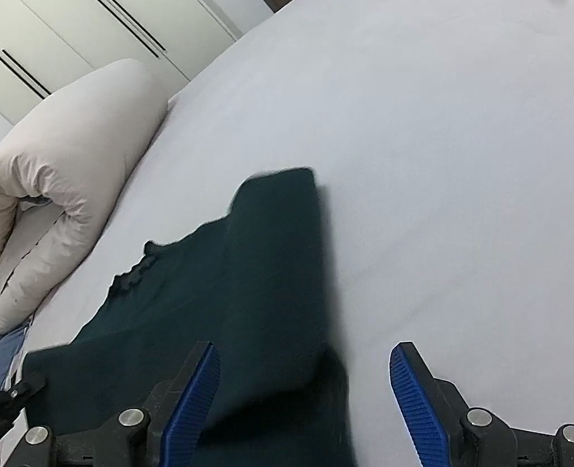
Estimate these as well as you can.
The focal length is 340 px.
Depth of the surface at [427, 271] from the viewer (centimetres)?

18.9 centimetres

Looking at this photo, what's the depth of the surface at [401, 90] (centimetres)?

30.3 centimetres

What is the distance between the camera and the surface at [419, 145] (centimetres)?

24.9 centimetres

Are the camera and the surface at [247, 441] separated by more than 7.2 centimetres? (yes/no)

yes

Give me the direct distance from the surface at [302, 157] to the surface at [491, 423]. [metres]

0.309 metres

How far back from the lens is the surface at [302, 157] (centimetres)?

34.6 centimetres

